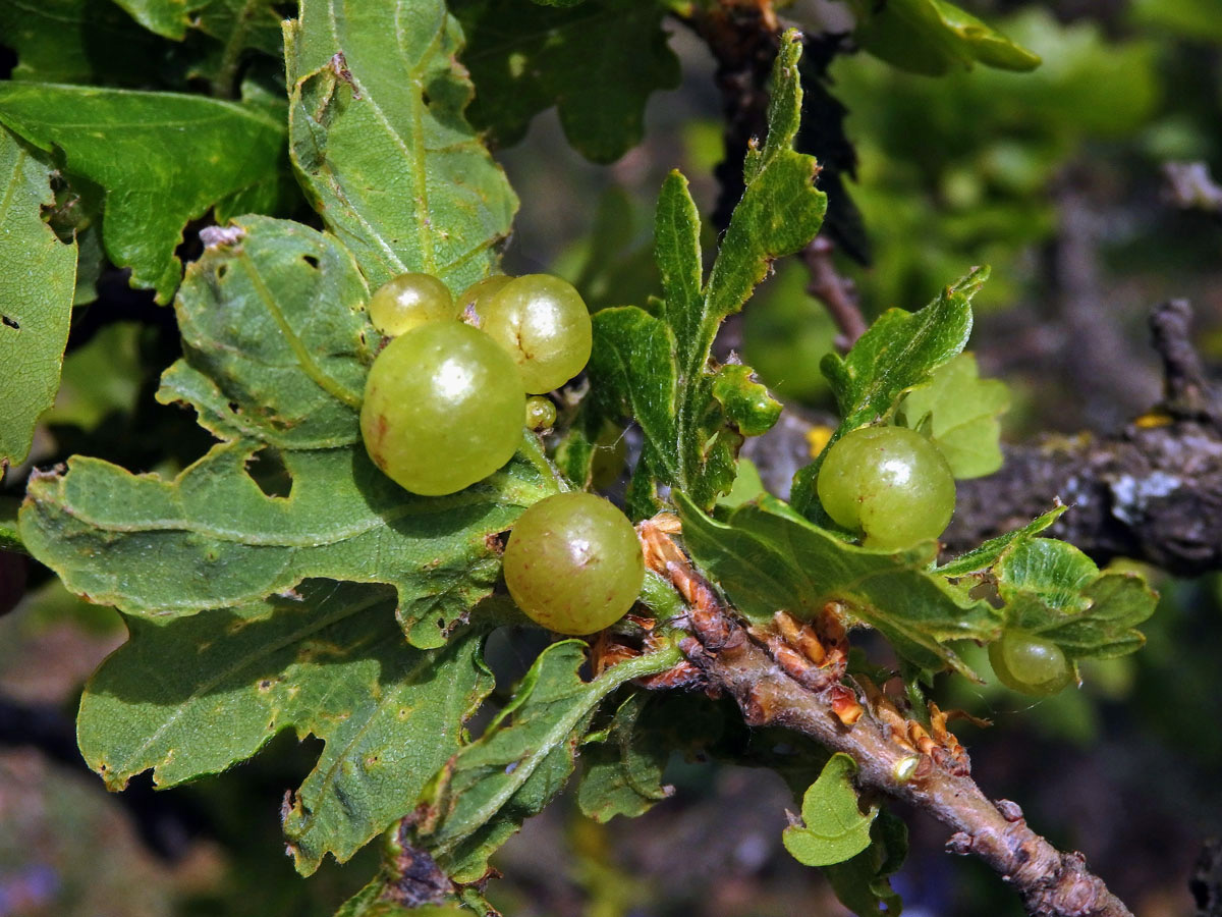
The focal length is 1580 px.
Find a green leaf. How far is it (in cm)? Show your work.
Location: (316, 444)
Edge pixels: (37, 477), (554, 481)
Size in the image = √((554 − 37)² + (481 − 477)²) = 517 px
True size ≈ 3.4 cm
Depth = focal length × true size / size in the image = 1580 × 3.4 / 517 = 10.4 cm
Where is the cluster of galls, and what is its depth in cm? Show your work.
Location: (481, 428)
Edge pixels: (417, 274), (600, 629)
Size in the image = √((600 − 417)² + (629 − 274)²) = 399 px
True size ≈ 2.6 cm
Depth = focal length × true size / size in the image = 1580 × 2.6 / 399 = 10.3 cm
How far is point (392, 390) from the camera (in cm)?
10.0
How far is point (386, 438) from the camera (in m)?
0.100
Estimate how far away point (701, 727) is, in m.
0.121
